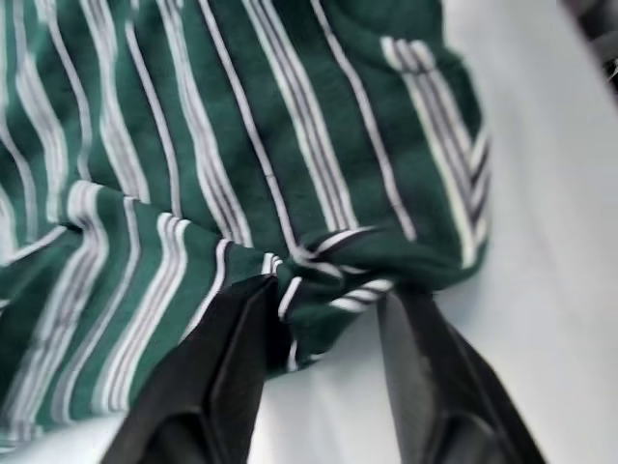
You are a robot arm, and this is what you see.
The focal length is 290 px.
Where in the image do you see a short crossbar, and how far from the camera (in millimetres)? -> I don't see the short crossbar anywhere in the frame.
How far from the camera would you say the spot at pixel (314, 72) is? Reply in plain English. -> The distance from the camera to the spot at pixel (314, 72) is 111 mm.
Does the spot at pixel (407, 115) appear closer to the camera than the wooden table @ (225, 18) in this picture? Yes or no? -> I can't tell, because I don't see any wooden table.
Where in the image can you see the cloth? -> (328, 290)
